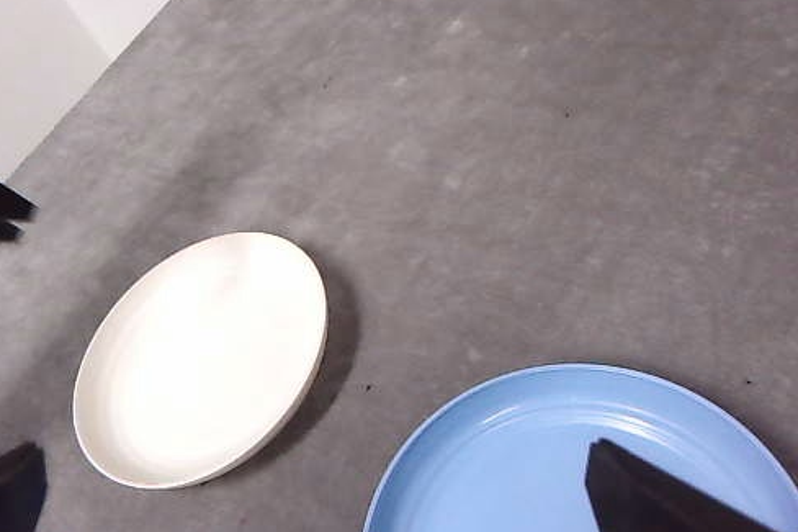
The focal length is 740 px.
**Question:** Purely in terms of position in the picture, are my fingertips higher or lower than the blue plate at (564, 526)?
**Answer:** higher

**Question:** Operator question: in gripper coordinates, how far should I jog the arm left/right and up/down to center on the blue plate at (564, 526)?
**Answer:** right by 11.9 cm / down by 16.4 cm

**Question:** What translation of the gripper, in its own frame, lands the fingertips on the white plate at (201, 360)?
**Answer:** left by 8.1 cm / down by 16.7 cm / forward by 36.7 cm

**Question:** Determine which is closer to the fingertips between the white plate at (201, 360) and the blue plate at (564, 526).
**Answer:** blue plate

